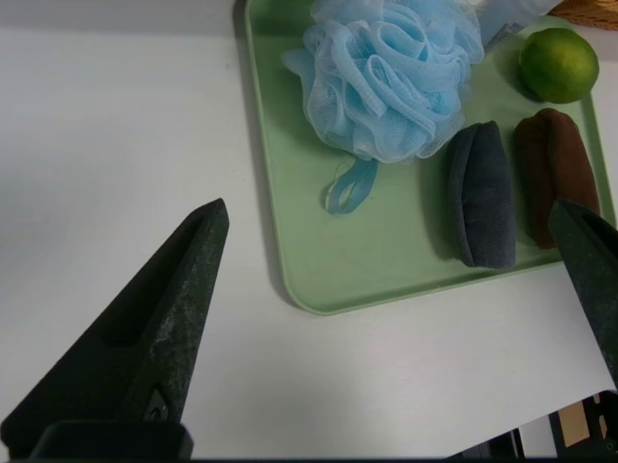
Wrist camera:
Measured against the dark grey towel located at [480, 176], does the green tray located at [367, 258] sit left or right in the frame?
left
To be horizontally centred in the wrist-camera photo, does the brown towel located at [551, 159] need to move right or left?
left
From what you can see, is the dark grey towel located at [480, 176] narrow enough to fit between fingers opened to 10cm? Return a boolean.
True
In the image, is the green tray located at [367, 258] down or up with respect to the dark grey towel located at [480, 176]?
down
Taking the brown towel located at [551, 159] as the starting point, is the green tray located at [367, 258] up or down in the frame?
down
